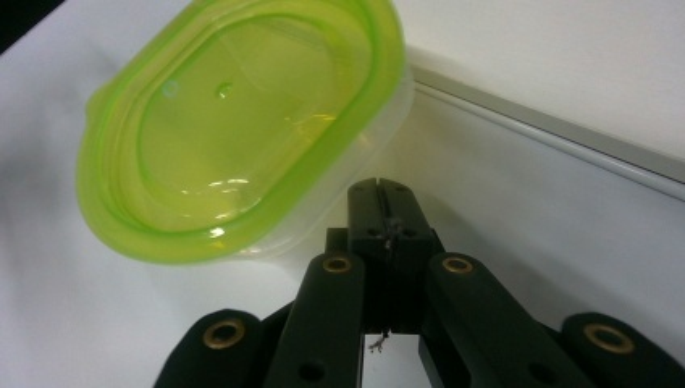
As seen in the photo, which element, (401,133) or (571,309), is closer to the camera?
(571,309)

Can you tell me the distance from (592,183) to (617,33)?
0.053m

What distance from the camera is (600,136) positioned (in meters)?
0.113

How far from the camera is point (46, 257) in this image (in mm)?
196

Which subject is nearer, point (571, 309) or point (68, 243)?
point (571, 309)

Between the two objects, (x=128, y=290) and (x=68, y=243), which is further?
(x=68, y=243)

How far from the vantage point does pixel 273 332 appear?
0.206ft

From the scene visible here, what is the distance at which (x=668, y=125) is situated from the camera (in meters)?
0.099

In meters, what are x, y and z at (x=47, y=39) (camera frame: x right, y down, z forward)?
(-0.305, -0.159, 0.361)

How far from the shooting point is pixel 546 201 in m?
0.115

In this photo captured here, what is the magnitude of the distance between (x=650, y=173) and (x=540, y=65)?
49mm

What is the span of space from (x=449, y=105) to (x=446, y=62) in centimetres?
1.7

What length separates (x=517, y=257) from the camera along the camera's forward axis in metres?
0.111

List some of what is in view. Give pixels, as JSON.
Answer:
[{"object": "lid", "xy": [244, 131]}]

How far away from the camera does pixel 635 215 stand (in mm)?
104

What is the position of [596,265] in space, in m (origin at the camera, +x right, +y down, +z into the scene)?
(0.075, 0.021, 0.102)

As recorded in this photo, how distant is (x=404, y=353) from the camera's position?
10.9 cm

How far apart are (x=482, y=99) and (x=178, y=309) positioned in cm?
15.0
